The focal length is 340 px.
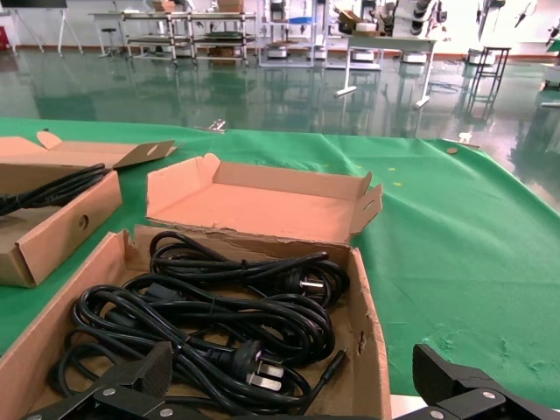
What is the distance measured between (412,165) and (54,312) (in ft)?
1.79

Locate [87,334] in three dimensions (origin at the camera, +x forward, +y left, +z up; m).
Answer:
(0.264, 0.151, -0.096)

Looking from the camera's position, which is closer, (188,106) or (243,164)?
(243,164)

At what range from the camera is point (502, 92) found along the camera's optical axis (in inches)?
143.46

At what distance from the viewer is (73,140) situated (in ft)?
2.24

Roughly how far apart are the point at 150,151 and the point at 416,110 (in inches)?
122.05

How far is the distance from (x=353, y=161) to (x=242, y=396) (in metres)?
0.46

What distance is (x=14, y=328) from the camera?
299 millimetres

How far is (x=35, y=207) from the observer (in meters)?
0.43

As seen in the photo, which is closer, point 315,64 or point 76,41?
point 315,64

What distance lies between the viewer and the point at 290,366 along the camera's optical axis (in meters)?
0.27

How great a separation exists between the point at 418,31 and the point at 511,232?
8.890ft

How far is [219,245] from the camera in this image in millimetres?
361

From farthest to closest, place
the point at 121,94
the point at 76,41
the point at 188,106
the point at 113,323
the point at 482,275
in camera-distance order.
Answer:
the point at 76,41
the point at 121,94
the point at 188,106
the point at 482,275
the point at 113,323

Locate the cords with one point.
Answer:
(211, 319)

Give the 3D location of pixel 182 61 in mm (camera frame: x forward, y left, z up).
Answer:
(4687, 1367, 2067)

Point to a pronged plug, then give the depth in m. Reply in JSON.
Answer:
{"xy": [263, 372], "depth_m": 0.246}

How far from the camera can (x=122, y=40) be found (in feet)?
15.93

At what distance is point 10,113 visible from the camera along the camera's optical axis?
9.754ft
